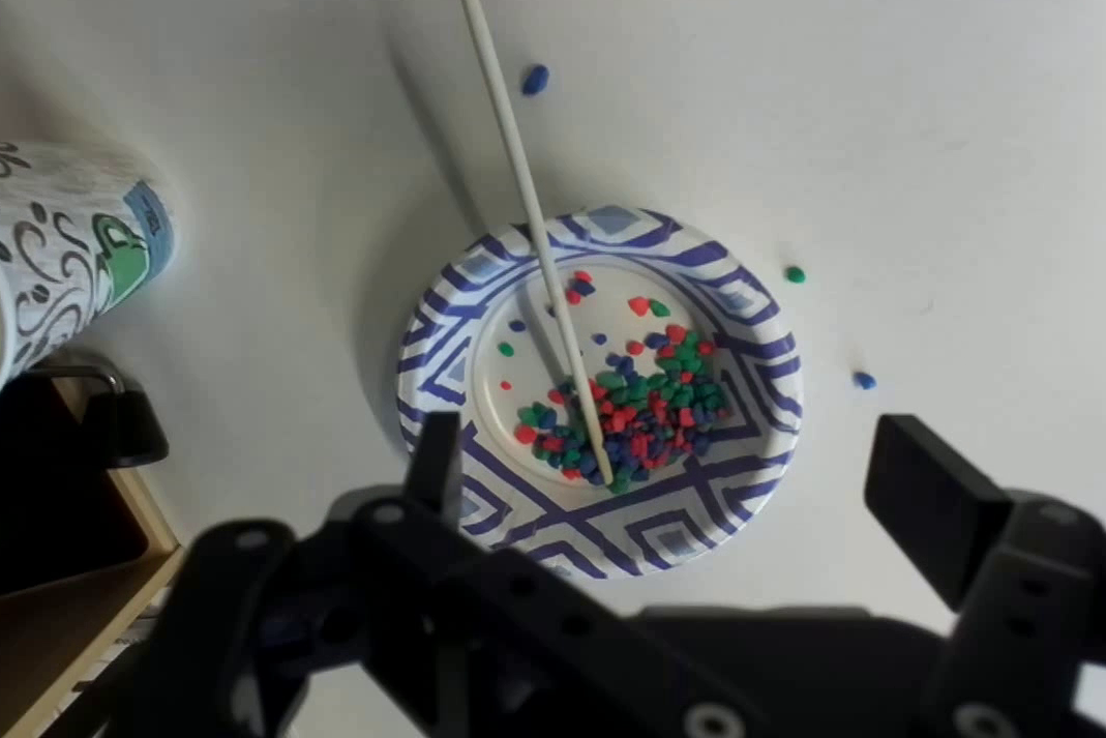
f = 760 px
Prompt: Looking at the blue-and-white paper bowl, how wide is it? [centimetres]
Response: about 14.9 centimeters

Prompt: Can you estimate how far the pale straw at pixel (538, 236) is from the blue-and-white paper bowl at pixel (747, 304)? [centimetres]
Response: about 7.5 centimeters

